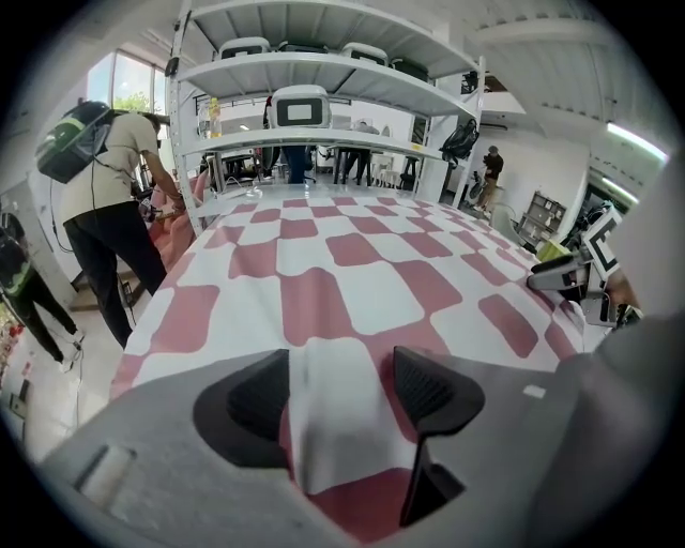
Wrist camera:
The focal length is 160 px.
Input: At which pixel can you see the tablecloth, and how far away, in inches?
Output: (352,257), 8.5 inches
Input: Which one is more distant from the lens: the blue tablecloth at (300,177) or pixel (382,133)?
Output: I don't see any blue tablecloth in this image.
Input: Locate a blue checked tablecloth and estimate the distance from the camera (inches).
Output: I don't see any blue checked tablecloth in this image.
